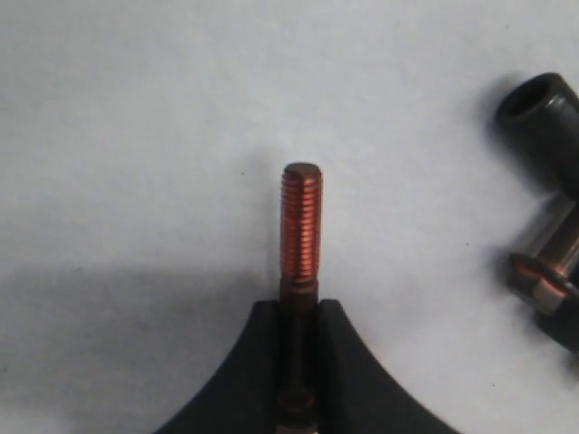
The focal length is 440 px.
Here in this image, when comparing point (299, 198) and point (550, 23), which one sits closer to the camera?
point (299, 198)

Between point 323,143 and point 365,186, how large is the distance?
0.017 m

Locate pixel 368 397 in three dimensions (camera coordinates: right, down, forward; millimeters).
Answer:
(12, 33, 75)

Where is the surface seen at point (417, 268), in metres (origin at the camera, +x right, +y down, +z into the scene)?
(0.035, 0.020, 0.130)

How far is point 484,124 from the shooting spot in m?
0.123

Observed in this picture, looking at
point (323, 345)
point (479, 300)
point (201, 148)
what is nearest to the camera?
point (323, 345)

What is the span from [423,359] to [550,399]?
48mm

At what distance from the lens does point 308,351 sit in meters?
0.110

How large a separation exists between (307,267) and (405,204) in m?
0.038

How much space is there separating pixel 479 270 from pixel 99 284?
10.7 centimetres

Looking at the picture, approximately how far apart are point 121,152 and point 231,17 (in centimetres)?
4.3

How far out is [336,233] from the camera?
0.125 metres

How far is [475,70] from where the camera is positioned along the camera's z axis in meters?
0.119

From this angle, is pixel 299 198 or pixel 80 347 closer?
pixel 299 198

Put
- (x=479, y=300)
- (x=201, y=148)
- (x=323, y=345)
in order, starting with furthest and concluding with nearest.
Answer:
(x=479, y=300) → (x=201, y=148) → (x=323, y=345)

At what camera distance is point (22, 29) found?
0.340ft

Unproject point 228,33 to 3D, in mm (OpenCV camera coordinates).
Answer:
(-17, -40, 110)

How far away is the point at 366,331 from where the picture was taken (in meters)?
0.132

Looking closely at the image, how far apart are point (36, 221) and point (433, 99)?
0.107 m

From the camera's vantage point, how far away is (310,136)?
11.8 centimetres

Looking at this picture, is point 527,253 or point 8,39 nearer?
point 8,39

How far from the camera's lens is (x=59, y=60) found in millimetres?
106

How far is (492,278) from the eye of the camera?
0.439 ft
